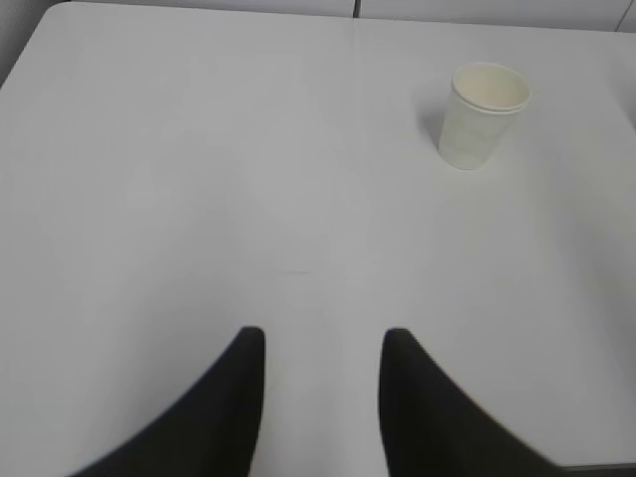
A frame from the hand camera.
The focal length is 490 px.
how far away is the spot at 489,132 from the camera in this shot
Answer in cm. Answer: 46.2
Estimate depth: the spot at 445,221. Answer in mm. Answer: 461
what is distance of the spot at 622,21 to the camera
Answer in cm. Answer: 70.4
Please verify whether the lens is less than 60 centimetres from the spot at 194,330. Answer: Yes
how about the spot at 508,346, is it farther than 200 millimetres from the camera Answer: Yes
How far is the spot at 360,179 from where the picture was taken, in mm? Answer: 488
